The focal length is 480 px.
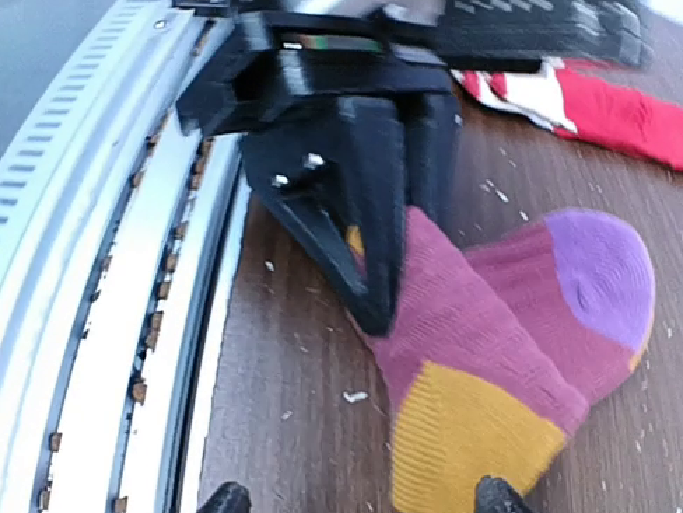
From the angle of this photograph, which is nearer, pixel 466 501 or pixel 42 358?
pixel 466 501

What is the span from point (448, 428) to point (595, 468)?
95mm

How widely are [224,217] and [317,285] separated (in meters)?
0.05

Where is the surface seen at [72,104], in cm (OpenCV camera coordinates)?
(-15.6, -8.7, 23.5)

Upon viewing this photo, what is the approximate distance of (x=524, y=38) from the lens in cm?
9.4

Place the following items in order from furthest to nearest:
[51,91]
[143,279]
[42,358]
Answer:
[51,91], [143,279], [42,358]

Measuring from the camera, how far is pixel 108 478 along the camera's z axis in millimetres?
140

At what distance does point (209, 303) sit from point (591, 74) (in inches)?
13.37

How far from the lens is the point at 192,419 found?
0.522 ft

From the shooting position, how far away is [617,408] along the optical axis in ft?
0.58

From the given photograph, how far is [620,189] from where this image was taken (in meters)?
0.26

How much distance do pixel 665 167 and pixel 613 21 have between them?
267mm

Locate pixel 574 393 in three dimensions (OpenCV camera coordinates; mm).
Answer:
(65, 39, 119)

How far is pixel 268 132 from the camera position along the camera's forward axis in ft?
0.53

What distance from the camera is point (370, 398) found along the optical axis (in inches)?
6.73

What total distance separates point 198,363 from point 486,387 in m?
0.10

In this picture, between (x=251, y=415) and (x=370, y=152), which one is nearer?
(x=370, y=152)

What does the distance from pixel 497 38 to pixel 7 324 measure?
0.657ft

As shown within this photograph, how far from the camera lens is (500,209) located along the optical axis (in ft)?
0.76

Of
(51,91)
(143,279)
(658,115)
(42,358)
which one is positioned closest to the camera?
(42,358)

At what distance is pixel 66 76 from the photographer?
0.25m

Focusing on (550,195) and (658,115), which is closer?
(550,195)

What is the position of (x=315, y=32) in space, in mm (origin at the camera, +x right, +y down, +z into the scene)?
(-8, -64, 127)
